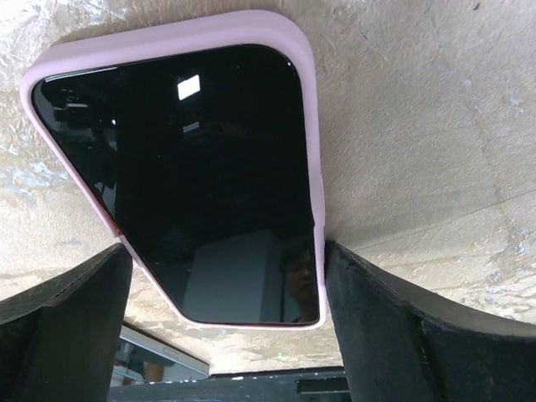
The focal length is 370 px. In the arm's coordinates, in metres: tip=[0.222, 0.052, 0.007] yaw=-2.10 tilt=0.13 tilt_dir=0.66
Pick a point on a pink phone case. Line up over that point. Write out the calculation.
Pink phone case: pixel (252, 27)
Spot straight below the gripper: (226, 270)
Offset right in the image ≈ 0.008 m
Offset up in the image ≈ 0.096 m
Image right, in the arm's axes = (cos(yaw), sin(yaw)) = (cos(-2.10), sin(-2.10)) = (-0.505, -0.863)
Image up, in the arm's axes = (-sin(yaw), cos(yaw)) = (0.863, -0.505)
Move = offset right · image right + offset up · image up = 0.008 · (-0.505, -0.863) + 0.096 · (0.863, -0.505) = (0.079, -0.055) m
Target = tip + move = (0.222, 0.052) + (0.079, -0.055) = (0.301, -0.003) m
Distance to move = √(0.079² + (-0.055)²) = 0.096 m
Already lined up (within 0.02 m)? 0.096 ≥ 0.02, so no
